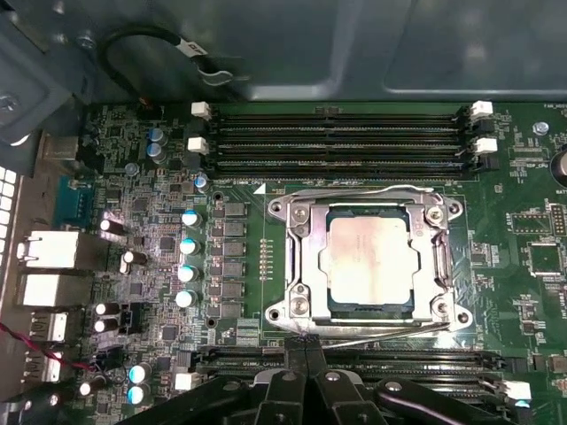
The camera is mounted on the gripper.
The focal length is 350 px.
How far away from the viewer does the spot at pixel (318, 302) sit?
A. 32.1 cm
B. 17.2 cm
B. 17.2 cm
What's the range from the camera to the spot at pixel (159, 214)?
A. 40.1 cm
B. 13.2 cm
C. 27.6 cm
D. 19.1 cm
D. 19.1 cm
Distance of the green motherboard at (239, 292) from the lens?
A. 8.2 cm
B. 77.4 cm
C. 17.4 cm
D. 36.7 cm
C. 17.4 cm
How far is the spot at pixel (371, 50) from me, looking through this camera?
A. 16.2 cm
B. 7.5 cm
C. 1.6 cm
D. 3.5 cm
A. 16.2 cm
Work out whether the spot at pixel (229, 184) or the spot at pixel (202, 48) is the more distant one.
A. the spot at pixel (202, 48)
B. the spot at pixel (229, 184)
B. the spot at pixel (229, 184)
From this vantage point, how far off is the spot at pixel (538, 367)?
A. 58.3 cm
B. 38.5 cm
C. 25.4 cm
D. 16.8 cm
D. 16.8 cm
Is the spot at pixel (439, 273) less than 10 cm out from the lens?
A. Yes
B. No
B. No
